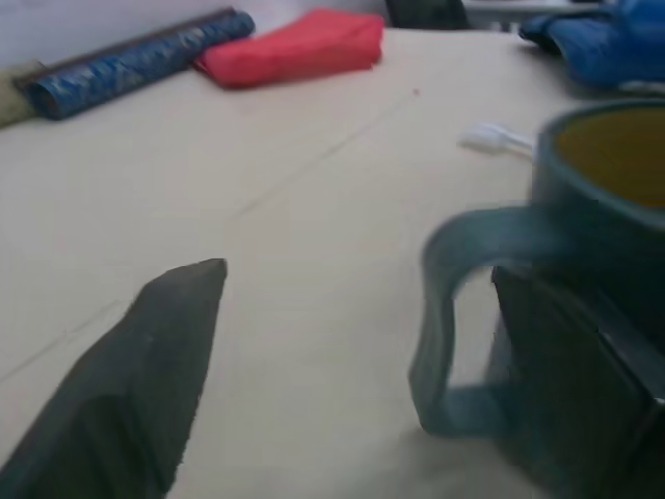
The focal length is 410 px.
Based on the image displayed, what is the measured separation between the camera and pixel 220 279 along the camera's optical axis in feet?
0.309

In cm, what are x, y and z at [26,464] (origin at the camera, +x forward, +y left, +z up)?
(5.1, 3.8, -2.7)

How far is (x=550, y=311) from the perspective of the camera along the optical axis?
0.247ft

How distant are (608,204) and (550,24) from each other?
0.480 meters

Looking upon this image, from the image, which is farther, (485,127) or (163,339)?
(485,127)

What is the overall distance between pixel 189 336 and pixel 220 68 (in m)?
0.443

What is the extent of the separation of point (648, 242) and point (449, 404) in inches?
2.74

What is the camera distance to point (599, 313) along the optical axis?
2.61 inches

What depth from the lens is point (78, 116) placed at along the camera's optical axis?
0.453m

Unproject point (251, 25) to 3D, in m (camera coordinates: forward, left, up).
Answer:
(0.618, 0.122, 0.343)

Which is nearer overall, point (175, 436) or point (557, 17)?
point (175, 436)

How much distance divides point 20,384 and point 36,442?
0.541 ft

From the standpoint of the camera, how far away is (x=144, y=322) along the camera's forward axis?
6.5 centimetres

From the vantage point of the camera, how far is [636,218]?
67mm

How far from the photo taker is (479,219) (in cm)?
8.1

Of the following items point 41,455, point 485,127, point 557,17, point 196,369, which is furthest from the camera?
point 557,17

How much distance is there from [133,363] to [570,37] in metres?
0.466

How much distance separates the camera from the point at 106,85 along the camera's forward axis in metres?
0.468

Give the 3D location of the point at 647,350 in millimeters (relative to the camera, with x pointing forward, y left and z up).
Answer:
(60, -47, -15)

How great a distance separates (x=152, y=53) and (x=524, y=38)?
1.517 ft

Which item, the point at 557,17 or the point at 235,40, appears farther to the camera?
the point at 235,40

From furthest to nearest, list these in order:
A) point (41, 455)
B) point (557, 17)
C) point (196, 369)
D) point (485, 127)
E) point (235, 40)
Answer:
point (235, 40) > point (557, 17) > point (485, 127) > point (196, 369) > point (41, 455)

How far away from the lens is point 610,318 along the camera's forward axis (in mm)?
65
